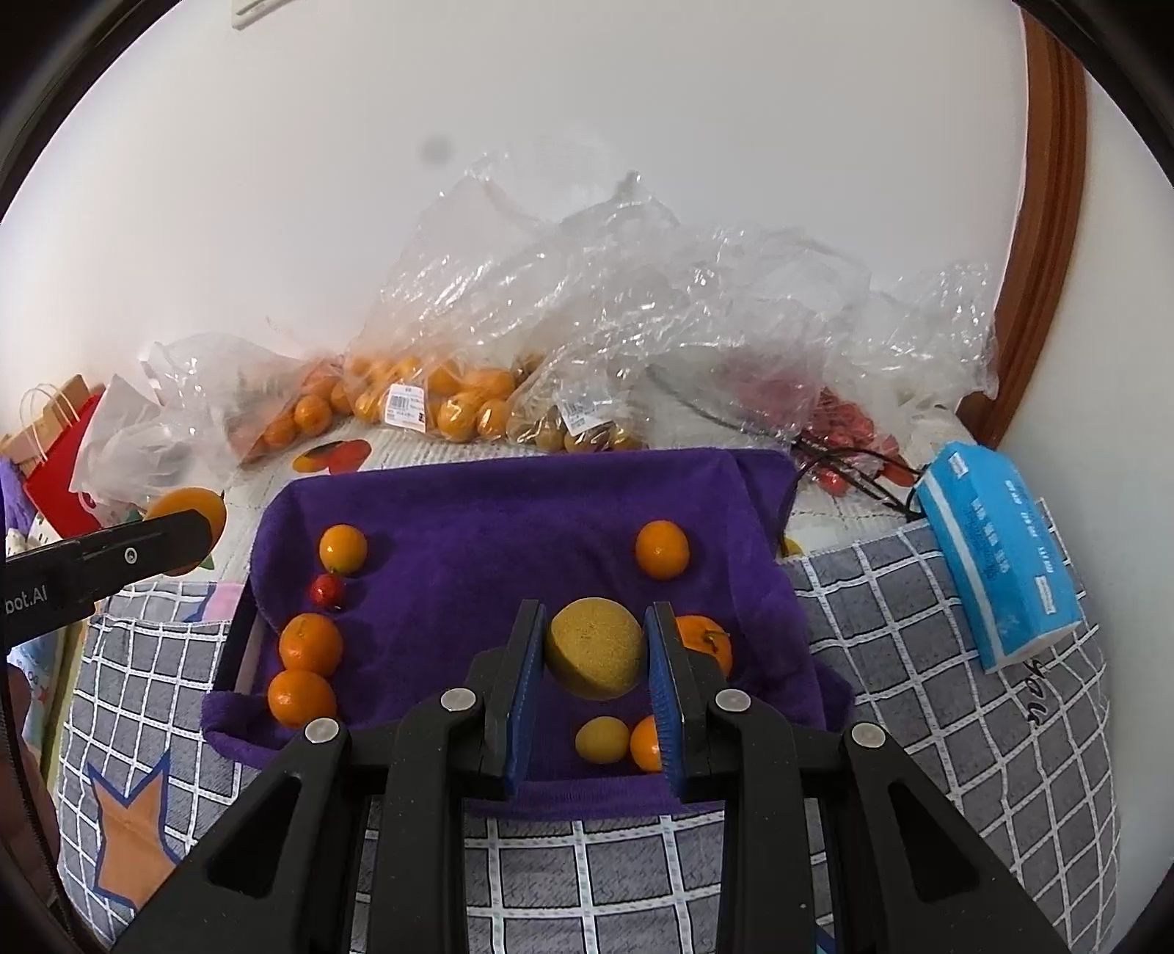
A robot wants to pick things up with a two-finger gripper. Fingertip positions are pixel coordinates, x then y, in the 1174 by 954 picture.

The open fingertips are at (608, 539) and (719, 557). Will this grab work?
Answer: Yes

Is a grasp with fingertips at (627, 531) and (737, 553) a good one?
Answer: No

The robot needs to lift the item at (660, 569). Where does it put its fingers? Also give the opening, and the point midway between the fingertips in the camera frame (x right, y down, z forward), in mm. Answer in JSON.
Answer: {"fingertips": [[619, 552], [704, 559]], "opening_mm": 52, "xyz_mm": [40, 34, 270]}

